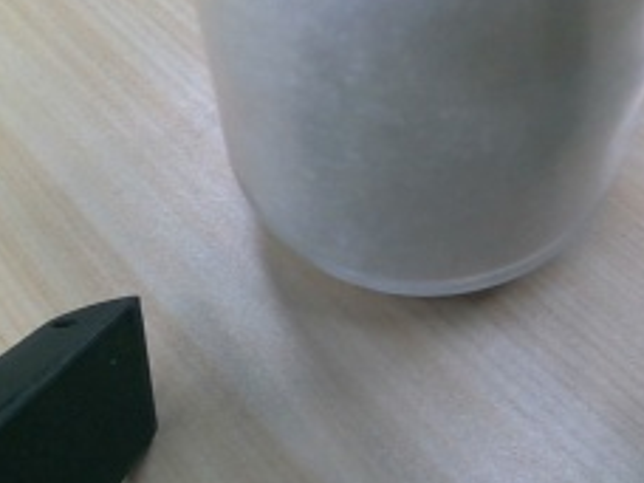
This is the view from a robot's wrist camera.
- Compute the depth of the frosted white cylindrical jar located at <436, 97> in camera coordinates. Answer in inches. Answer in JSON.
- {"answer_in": 3.6}
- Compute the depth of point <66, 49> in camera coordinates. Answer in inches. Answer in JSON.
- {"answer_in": 7.6}
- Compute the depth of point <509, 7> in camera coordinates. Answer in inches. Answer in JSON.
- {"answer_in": 3.1}
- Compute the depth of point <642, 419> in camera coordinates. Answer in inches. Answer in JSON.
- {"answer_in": 4.8}
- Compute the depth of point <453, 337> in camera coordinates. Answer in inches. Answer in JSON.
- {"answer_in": 5.4}
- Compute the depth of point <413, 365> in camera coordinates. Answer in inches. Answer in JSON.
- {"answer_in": 5.3}
